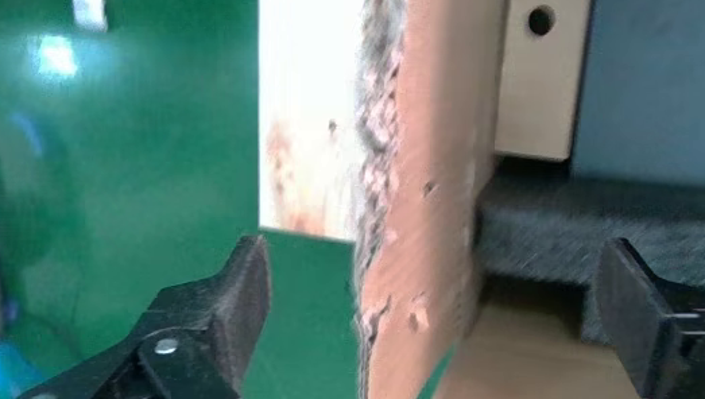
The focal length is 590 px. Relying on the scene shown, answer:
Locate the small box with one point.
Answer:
[549,26]

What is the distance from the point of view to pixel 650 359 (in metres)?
0.126

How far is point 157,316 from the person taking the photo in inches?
4.93

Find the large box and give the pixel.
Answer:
(418, 174)

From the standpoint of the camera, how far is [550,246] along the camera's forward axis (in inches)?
14.87

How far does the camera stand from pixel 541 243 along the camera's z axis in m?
0.380
